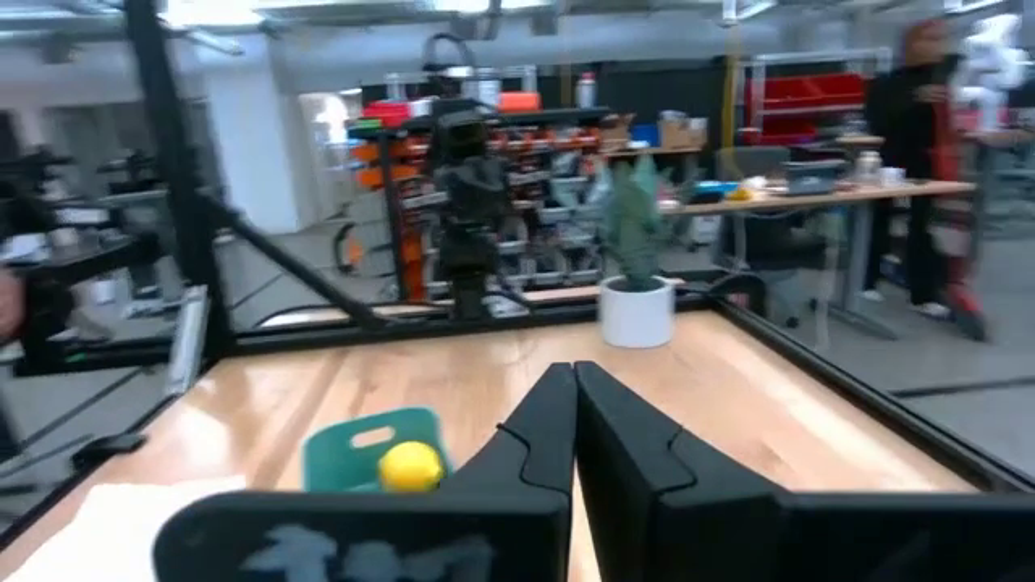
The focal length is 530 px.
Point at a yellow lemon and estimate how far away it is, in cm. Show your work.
Pixel: (411, 471)
Edge pixels: (379, 467), (442, 467)
Apparent size = 442 − 379 = 63 px
True size ≈ 4.8 cm
Distance from the camera = focal length × true size / apparent size = 530 × 4.8 / 63 = 40.4 cm
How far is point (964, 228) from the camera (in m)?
2.949
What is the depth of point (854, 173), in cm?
260.4
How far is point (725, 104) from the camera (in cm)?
411.3
